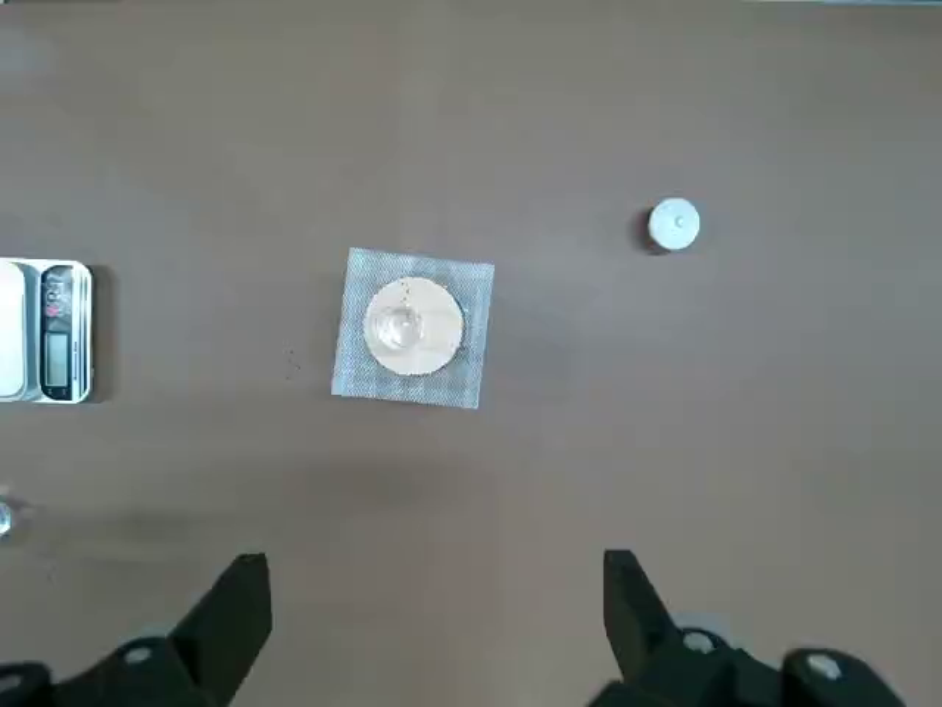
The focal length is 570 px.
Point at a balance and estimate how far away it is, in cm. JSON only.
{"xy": [44, 293], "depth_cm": 57.7}
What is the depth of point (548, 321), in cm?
60.9
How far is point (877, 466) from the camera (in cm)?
61.8
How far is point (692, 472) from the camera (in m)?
0.617
